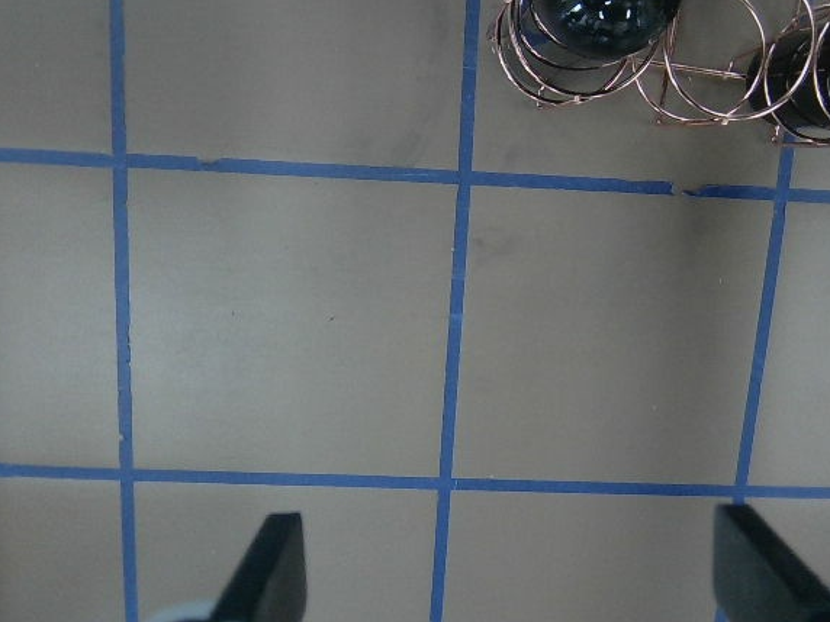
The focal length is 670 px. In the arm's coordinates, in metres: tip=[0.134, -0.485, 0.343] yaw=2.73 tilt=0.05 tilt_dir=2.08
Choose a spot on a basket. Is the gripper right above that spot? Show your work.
Basket: at (713, 71)
Where the gripper would land: (454, 298)
Error right in the image ≈ 0.186 m
Error up in the image ≈ 0.162 m
Image right, in the arm's axes = (cos(yaw), sin(yaw)) = (cos(2.73), sin(2.73)) = (-0.916, 0.400)
Image up, in the arm's axes = (-sin(yaw), cos(yaw)) = (-0.400, -0.916)
Move = error right × image right + error up × image up = 0.186 × (-0.916, 0.400) + 0.162 × (-0.400, -0.916) = (-0.235, -0.074) m
New position = tip + move = (0.134, -0.485) + (-0.235, -0.074) = (-0.101, -0.559) m
Distance to move = √((-0.235)² + (-0.074)²) = 0.246 m
Lined up (within 0.02 m)? 0.246 ≥ 0.02, so no
